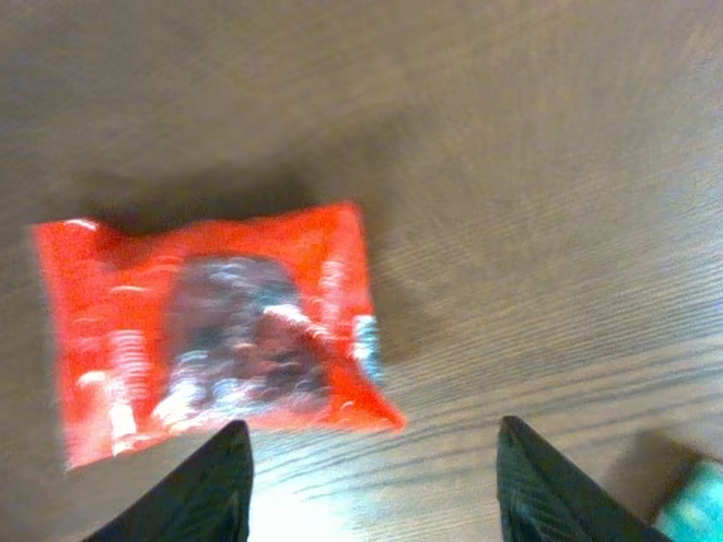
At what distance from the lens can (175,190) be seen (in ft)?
0.768

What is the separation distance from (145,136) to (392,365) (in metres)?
0.157

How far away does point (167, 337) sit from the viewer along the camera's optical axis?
0.207 m

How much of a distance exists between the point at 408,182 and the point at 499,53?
61 millimetres

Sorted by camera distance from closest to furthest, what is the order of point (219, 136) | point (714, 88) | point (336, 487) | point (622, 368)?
point (714, 88) → point (622, 368) → point (219, 136) → point (336, 487)

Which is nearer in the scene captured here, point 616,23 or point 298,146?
point 616,23

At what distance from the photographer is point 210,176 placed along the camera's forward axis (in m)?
0.228

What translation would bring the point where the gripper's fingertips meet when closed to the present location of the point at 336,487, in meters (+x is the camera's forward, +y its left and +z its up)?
(0.154, 0.015, -0.076)

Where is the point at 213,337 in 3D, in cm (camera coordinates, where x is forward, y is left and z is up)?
(20.3, 6.1, -2.7)

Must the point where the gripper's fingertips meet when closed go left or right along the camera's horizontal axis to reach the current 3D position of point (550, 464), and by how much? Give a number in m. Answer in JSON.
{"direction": "right", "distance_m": 0.026}

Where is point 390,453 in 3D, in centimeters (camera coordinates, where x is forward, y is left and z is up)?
(23.7, -1.4, -8.9)

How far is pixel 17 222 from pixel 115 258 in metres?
0.086

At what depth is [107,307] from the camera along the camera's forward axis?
214mm

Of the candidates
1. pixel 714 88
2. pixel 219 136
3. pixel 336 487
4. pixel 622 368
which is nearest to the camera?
pixel 714 88

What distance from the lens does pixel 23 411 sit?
287 mm

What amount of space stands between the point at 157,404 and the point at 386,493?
0.386 feet

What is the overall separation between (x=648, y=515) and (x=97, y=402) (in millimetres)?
255

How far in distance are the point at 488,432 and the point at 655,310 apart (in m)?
0.090

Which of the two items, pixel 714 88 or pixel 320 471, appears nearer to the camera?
pixel 714 88

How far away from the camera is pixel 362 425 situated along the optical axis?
0.203 meters

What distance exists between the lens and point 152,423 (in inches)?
8.35

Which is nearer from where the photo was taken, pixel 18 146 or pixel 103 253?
pixel 103 253

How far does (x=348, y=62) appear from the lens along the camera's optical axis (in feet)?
0.665

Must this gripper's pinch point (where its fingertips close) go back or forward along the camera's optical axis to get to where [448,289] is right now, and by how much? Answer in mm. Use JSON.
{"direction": "forward", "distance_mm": 118}

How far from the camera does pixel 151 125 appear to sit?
23.0cm

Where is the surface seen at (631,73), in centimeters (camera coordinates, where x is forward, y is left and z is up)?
(17.9, -10.2, 7.4)

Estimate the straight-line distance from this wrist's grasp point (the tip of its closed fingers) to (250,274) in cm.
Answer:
11.7
